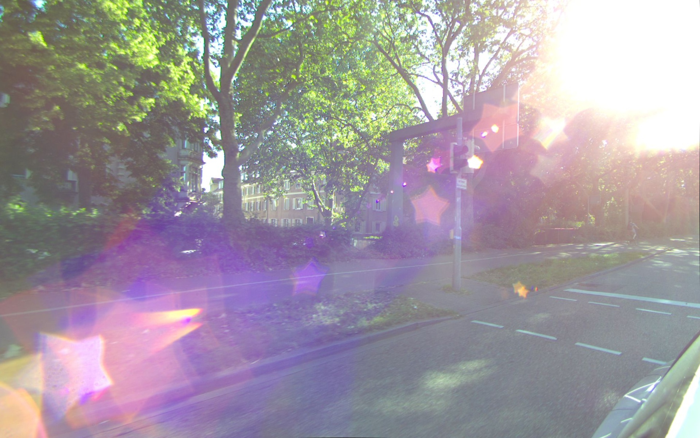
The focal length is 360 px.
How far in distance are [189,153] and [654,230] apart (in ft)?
153

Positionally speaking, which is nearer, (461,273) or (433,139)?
(461,273)

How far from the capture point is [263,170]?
101 feet

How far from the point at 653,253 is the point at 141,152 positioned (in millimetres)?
26277

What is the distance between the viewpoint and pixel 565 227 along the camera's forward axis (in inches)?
1039

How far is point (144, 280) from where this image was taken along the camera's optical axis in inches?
287

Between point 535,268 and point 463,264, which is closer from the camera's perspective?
point 535,268

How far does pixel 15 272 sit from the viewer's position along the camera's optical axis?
638cm

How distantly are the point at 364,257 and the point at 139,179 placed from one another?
15923mm

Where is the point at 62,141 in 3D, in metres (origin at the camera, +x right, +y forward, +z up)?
(-12.49, 15.96, 3.12)

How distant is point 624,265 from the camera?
12971 millimetres

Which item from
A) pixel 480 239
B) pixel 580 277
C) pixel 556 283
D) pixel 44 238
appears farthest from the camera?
pixel 480 239

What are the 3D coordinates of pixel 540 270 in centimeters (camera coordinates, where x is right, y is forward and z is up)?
(559, 1037, -153)

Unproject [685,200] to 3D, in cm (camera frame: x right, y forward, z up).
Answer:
(5032, 5352, 206)

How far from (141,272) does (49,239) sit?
1.68 metres

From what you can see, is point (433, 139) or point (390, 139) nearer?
point (390, 139)

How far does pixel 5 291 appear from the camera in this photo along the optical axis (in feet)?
20.0

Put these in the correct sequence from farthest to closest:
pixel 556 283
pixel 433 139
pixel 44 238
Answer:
pixel 433 139, pixel 556 283, pixel 44 238

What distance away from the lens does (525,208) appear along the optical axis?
19.9 meters

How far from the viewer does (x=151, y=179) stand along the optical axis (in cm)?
2189

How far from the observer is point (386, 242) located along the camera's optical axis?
13.3 metres

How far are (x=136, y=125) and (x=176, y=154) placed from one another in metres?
12.2

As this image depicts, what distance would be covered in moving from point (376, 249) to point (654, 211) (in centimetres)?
5180
